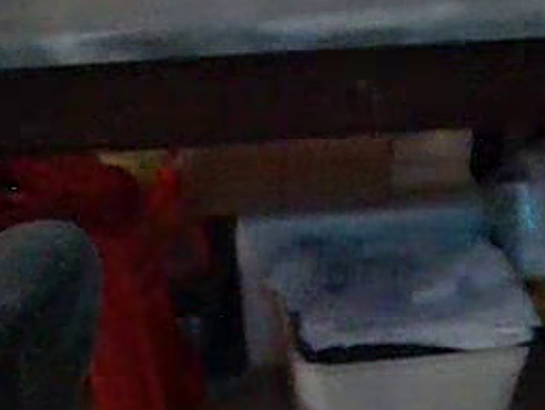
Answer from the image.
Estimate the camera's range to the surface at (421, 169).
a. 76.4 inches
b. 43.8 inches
b
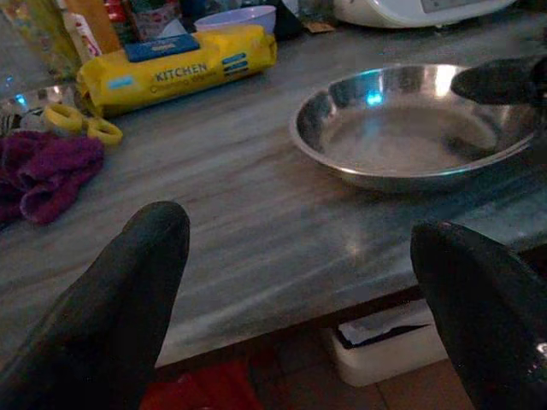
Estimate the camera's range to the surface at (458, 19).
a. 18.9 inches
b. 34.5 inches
a
